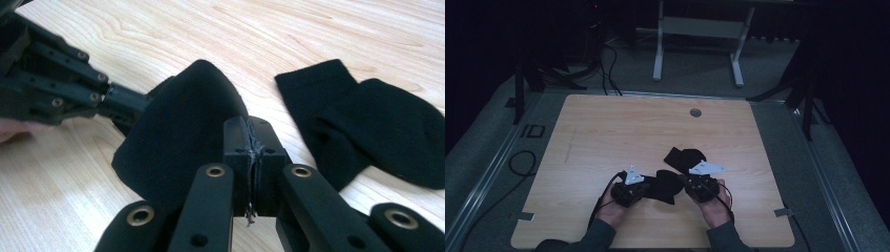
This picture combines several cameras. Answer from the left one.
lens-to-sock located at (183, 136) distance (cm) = 14
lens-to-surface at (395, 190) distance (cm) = 16
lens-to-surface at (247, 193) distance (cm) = 8
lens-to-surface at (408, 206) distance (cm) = 16
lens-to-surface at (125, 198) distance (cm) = 18
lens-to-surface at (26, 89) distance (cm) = 13
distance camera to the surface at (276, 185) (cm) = 8
